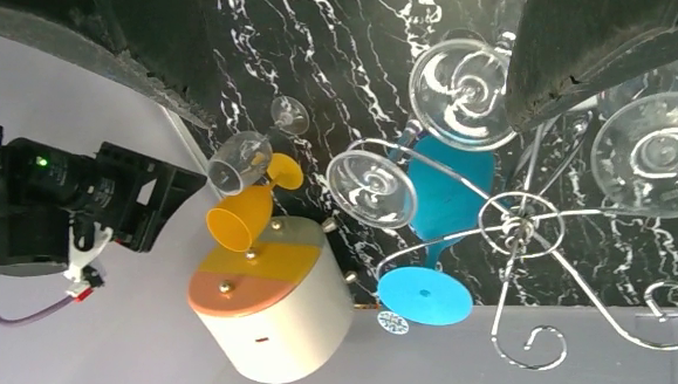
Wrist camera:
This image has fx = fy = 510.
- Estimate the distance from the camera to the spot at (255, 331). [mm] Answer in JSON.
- {"estimate_mm": 768}
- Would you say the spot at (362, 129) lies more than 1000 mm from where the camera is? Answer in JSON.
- {"estimate": false}
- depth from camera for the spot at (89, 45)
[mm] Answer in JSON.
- {"estimate_mm": 81}
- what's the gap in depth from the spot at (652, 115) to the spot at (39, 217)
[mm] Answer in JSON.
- {"estimate_mm": 183}
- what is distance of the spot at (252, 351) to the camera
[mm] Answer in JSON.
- {"estimate_mm": 797}
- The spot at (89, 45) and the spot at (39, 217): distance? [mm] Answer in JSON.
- {"estimate_mm": 413}
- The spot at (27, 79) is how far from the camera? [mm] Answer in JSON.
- {"estimate_mm": 799}
